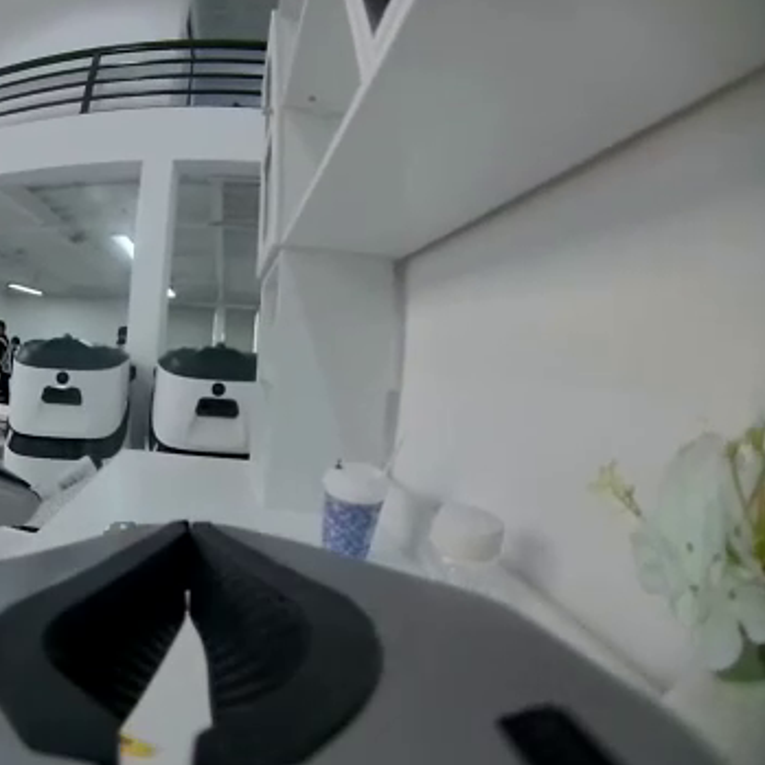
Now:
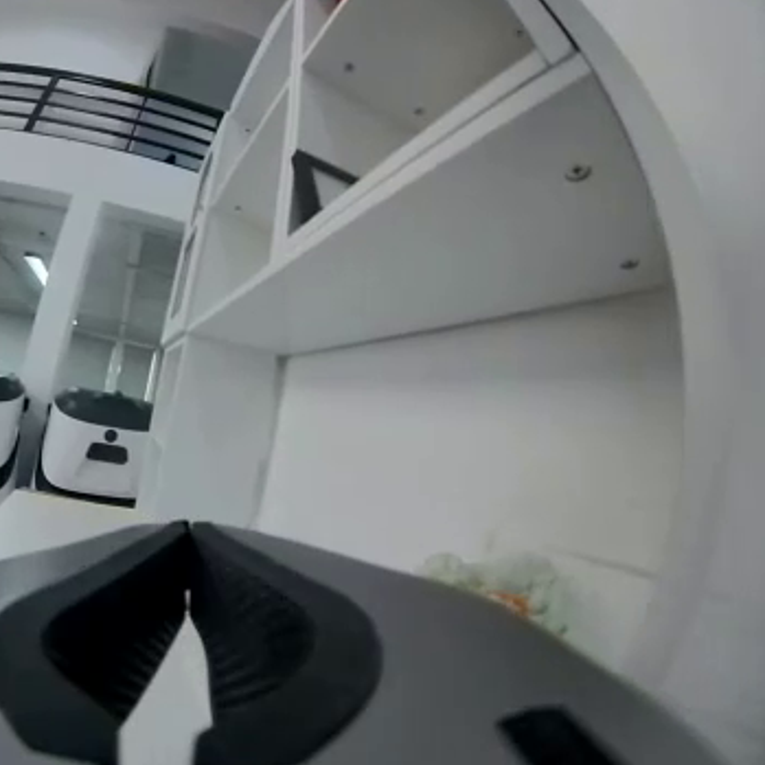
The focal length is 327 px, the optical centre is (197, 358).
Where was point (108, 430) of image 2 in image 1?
[215, 384]
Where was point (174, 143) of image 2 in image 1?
[234, 86]
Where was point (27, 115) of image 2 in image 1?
[80, 98]
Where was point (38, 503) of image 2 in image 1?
[146, 461]
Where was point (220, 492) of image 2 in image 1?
[342, 431]
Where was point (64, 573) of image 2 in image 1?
on the gripper
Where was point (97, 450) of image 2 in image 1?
[206, 405]
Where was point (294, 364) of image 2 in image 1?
[414, 268]
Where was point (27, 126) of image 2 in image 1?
[82, 108]
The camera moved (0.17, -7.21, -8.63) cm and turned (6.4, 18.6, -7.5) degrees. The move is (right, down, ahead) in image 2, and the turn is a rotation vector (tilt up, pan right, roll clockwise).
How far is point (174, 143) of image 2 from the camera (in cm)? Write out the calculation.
In image 1: (234, 86)
Lens distortion: too large to triangulate
Depth by eye ≈ 265.3 cm
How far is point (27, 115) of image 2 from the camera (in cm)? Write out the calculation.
In image 1: (80, 98)
Lens distortion: too large to triangulate
Depth by eye ≈ 220.8 cm
